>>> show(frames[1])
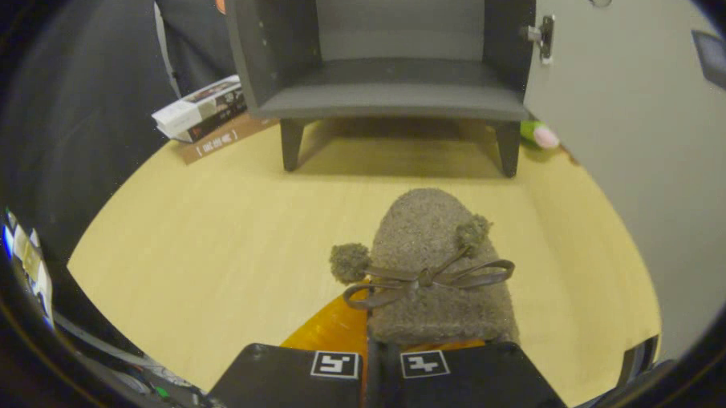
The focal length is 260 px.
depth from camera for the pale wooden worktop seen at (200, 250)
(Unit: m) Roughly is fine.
About 0.28 metres from the camera.
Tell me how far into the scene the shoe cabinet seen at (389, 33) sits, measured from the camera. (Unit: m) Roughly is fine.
Looks like 0.40 metres.
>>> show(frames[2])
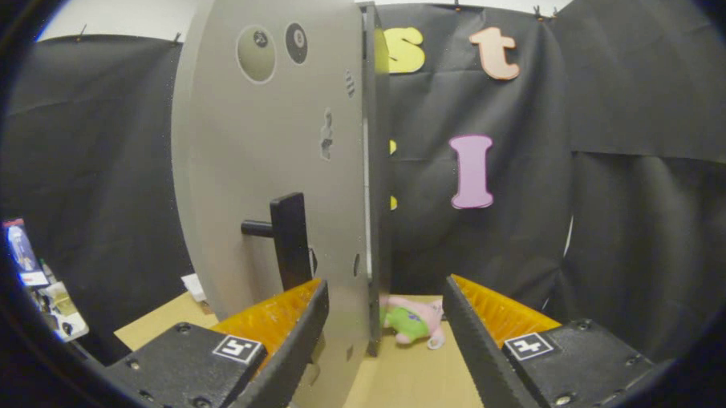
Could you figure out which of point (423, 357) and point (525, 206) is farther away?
Point (525, 206) is the more distant one.
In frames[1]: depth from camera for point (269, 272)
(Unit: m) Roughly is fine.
I'd say 0.26 metres.
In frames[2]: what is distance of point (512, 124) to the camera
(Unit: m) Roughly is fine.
It's roughly 0.81 metres from the lens.
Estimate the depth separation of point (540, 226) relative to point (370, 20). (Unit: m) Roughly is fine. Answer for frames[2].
About 0.49 metres.
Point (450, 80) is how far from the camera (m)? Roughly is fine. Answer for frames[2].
I'd say 0.84 metres.
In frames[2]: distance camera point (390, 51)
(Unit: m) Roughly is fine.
I'd say 0.85 metres.
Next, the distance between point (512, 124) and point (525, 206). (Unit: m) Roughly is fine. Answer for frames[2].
Looks like 0.37 metres.
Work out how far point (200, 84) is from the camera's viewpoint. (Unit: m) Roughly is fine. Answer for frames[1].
It's about 0.70 metres away.
